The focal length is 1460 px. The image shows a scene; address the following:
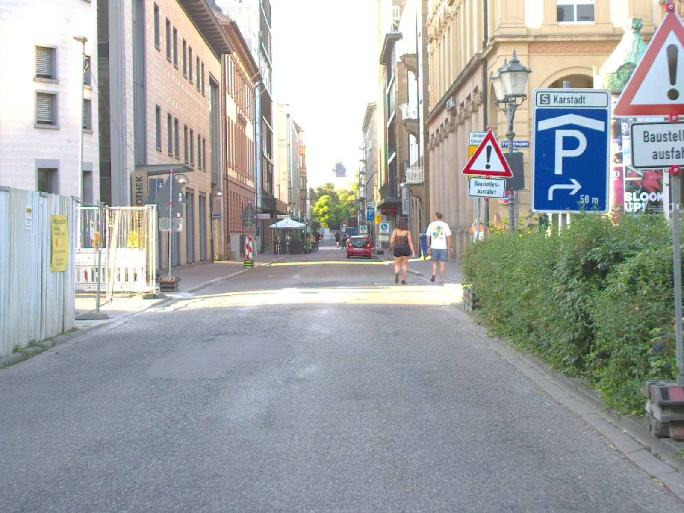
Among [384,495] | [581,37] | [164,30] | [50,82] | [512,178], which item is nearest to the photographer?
[384,495]

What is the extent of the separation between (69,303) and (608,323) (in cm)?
1122

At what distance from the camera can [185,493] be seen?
8.64 meters

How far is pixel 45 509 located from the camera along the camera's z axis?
8279mm

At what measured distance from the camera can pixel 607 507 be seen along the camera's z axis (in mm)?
8320

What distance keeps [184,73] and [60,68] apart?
58.9 feet

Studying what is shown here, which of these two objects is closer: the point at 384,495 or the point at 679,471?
the point at 384,495

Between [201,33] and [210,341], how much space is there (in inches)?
1751

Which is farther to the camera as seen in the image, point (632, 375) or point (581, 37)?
point (581, 37)

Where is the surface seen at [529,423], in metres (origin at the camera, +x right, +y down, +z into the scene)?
(1.51, 1.34, 11.79)

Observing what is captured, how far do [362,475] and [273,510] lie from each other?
125cm

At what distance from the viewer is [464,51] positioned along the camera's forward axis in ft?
210

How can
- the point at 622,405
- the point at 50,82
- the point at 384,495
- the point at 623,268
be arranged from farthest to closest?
the point at 50,82 > the point at 623,268 > the point at 622,405 > the point at 384,495

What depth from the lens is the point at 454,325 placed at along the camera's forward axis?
23489 mm

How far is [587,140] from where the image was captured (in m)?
18.9

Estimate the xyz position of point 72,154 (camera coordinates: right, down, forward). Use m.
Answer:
(-7.18, -2.69, 39.04)

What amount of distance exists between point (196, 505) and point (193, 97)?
52658 millimetres

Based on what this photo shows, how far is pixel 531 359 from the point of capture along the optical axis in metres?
16.8

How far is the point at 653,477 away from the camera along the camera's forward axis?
9.35 m

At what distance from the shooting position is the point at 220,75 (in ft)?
239

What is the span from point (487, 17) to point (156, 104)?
1229 cm

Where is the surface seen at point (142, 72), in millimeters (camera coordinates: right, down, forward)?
(-6194, -5664, 45419)

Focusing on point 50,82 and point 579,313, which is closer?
point 579,313
